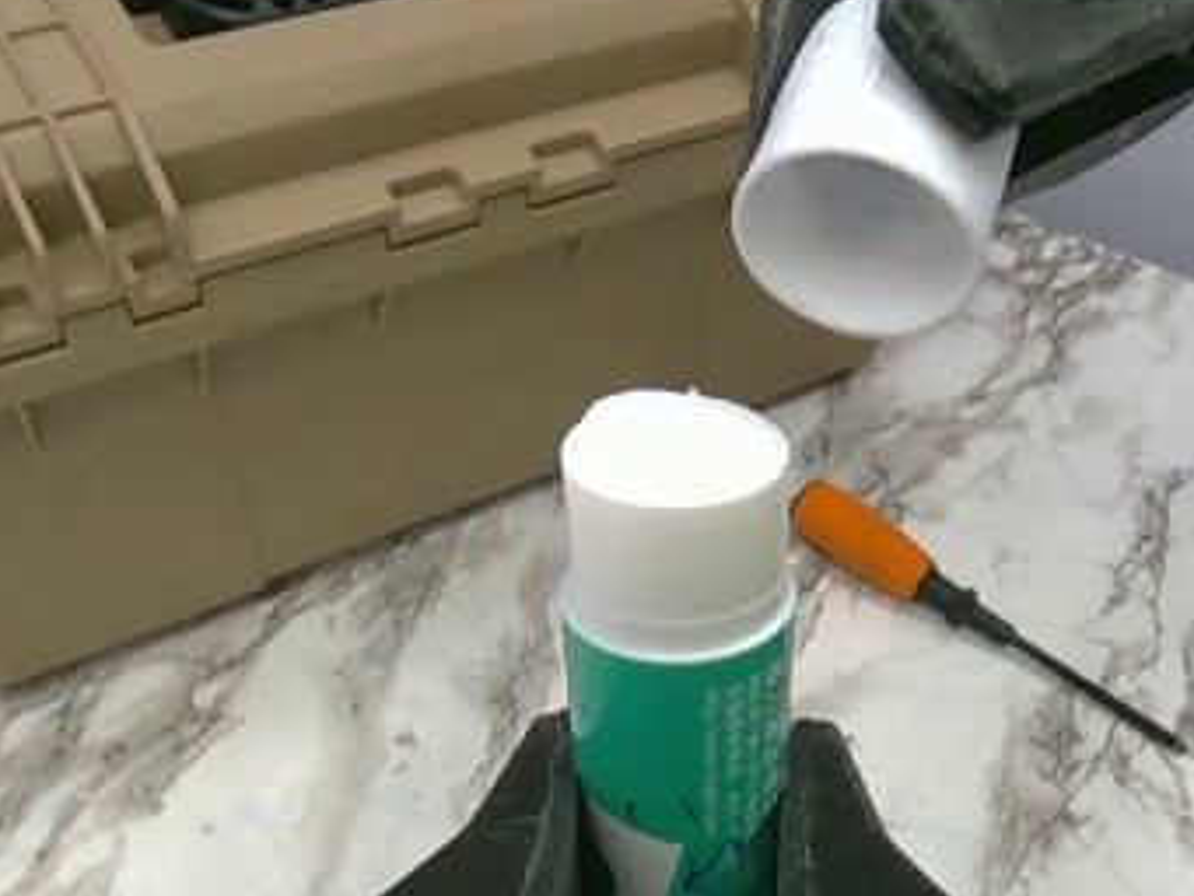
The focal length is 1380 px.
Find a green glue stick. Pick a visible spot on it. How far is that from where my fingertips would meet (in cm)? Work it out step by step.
Where the fingertips would meet: at (698, 754), depth ≈ 14.9 cm
Green glue stick: at (674, 477), depth ≈ 10.1 cm
Ahead = object depth − fingertip depth = 10.1 − 14.9 = -4.8 cm
Right of the fingertips ≈ 0.0 cm
Down from the fingertips ≈ -2.6 cm
Total distance = √(ahead² + right² + down²) = √((-4.8)² + 0.0² + (-2.6)²) = 5.5 cm
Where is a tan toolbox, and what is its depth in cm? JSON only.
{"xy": [194, 204], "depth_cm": 40.1}
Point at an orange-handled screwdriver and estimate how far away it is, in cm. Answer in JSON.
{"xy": [845, 530], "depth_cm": 57.5}
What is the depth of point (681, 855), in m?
0.116
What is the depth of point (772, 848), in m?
0.105
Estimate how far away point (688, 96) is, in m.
0.470
